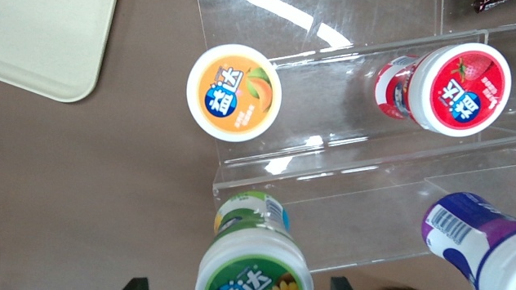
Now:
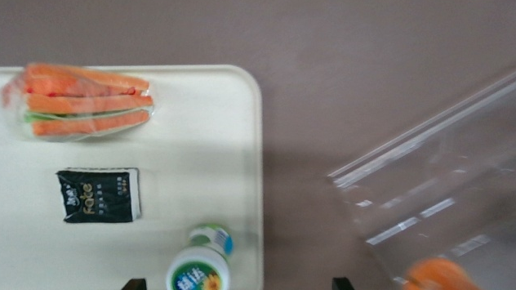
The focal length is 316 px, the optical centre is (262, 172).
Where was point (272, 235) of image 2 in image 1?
[123, 39]
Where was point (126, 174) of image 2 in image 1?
out of view
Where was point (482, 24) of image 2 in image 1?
out of view
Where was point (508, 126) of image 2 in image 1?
[386, 14]
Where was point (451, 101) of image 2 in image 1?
out of view
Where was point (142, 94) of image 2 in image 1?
out of view
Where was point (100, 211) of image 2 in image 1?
out of view
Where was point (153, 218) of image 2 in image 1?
out of view
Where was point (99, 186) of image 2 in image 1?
out of view
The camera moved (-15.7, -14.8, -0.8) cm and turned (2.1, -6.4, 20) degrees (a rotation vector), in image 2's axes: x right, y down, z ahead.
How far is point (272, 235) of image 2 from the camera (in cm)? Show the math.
In image 1: (123, 39)
Lens distortion: small
Corrected for the turn = (123, 39) rotated by (-2.1, 6.4, -20) degrees = (132, 104)
Parallax in x = 132 − 272 = -140 px
Pixels from centre = 132 − 262 = -130 px
Depth = (focal length × move right − pixels from centre × move ahead) ÷ parallax = (316 × (-15.7) − (-130) × (-0.8)) ÷ (-140) = (-4961.2 − 104) ÷ (-140) = -5065.2 ÷ (-140) = 36.2 cm
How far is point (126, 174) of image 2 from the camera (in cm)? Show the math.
In image 1: out of view, so can't triangulate
Depth by eye ≈ 31.2 cm
